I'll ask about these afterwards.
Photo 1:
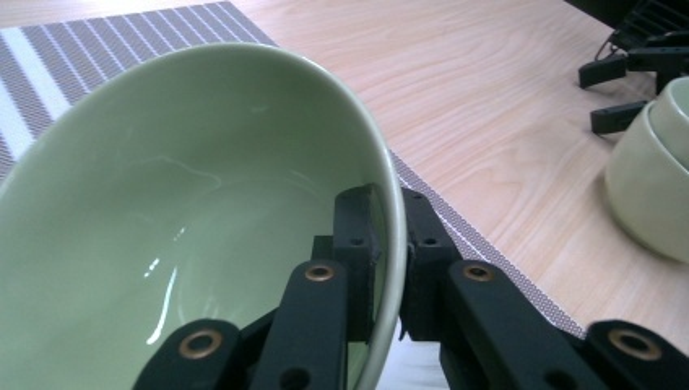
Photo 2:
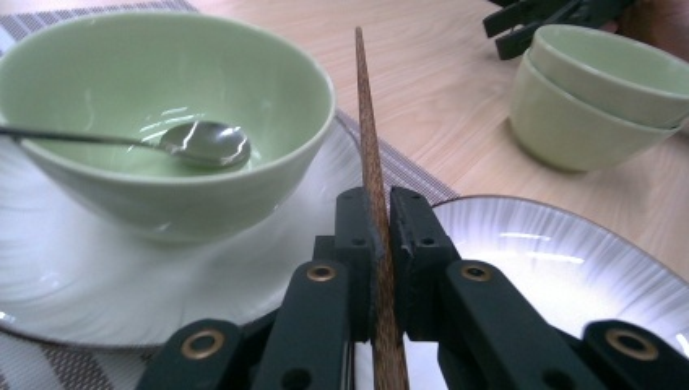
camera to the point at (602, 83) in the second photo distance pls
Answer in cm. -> 22.5 centimetres.
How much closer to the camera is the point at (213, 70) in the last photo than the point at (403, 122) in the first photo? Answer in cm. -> 7.1 centimetres.
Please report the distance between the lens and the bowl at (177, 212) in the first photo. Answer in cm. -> 16.6 centimetres.
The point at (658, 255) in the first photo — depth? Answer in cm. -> 24.3 centimetres.
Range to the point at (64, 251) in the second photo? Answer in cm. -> 15.7 centimetres.
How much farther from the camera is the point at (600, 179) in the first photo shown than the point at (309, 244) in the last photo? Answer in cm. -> 9.2 centimetres.
